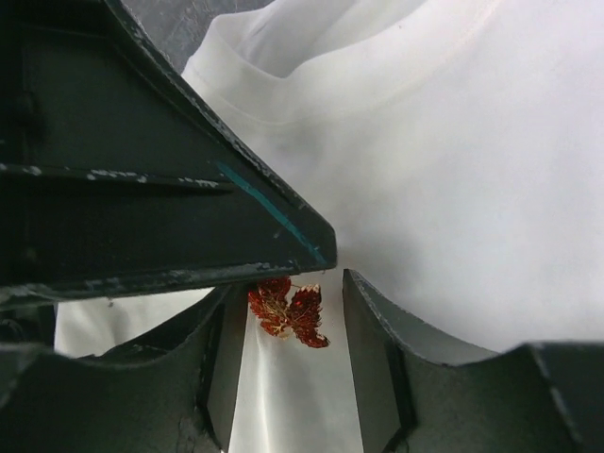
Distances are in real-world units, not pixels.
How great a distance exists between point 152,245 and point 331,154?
100 millimetres

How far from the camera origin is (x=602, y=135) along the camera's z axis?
12.2 cm

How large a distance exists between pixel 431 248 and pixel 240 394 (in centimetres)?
9.5

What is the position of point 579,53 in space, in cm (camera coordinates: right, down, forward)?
(10.0, -6.2, 13.0)

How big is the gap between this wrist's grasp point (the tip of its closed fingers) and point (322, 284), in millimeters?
14

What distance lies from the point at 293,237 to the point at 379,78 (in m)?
0.10

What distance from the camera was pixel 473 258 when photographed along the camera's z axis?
0.13 m

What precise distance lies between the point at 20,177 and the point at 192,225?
0.04 meters

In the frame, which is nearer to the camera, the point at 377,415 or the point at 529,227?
the point at 377,415

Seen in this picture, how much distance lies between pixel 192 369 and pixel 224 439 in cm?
4.2

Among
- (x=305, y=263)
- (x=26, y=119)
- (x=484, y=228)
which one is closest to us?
(x=26, y=119)

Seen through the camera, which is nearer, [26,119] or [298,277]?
[26,119]

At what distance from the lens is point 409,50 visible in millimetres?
162

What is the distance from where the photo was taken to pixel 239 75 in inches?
7.49

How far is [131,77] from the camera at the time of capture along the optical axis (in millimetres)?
93

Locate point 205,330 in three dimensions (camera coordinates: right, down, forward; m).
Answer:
(-0.023, 0.025, 0.087)

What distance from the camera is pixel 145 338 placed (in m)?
0.08

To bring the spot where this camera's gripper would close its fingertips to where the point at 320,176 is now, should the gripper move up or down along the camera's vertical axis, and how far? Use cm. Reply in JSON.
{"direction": "up", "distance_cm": 4.4}

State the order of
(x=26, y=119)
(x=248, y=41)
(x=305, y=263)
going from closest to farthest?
(x=26, y=119) < (x=305, y=263) < (x=248, y=41)

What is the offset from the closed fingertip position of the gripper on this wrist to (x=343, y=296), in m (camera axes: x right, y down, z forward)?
(0.020, 0.008, 0.002)

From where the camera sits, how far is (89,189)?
0.08 meters

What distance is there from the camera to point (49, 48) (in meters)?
0.09

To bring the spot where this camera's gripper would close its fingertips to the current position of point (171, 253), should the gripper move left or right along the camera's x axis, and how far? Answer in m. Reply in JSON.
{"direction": "left", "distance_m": 0.029}

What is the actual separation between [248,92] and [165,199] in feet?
0.38

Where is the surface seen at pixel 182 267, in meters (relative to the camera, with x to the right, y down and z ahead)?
(-0.029, 0.010, 0.090)

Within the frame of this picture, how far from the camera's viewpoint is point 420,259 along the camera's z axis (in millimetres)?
142

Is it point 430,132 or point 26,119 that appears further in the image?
point 430,132
